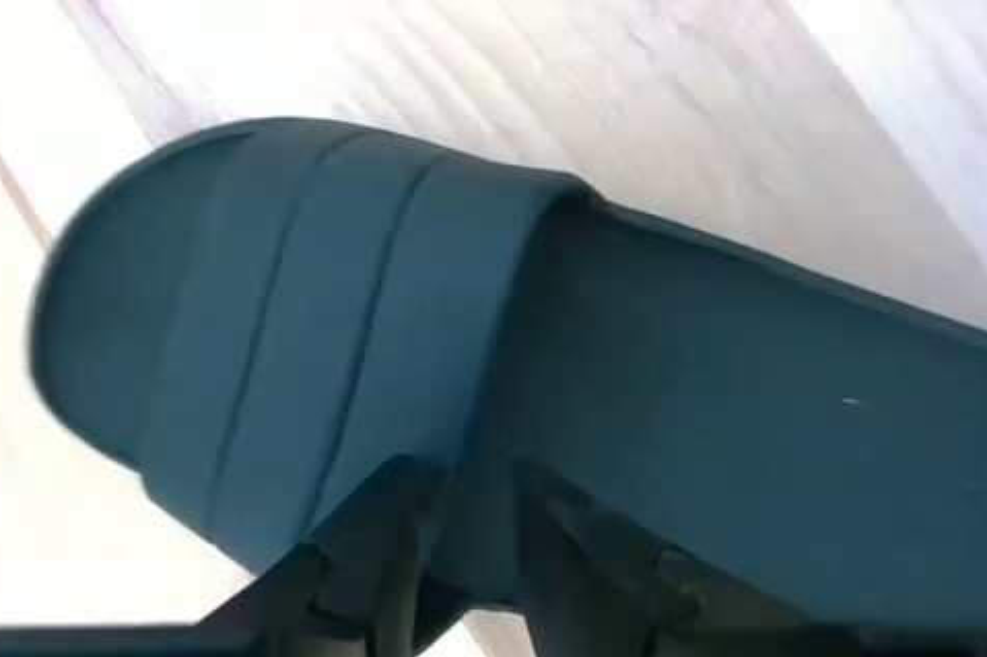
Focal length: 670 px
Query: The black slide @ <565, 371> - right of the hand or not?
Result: yes
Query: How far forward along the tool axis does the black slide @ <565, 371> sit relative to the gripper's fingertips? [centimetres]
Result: Approx. 4.2 cm.
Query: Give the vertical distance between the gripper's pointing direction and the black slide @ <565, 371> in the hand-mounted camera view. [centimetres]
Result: A correction of 0.6 cm up.
